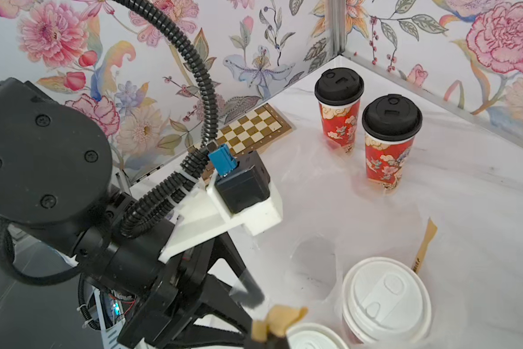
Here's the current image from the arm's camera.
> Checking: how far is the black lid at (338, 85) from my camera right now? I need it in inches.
21.0 in
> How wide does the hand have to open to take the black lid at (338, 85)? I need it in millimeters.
87 mm
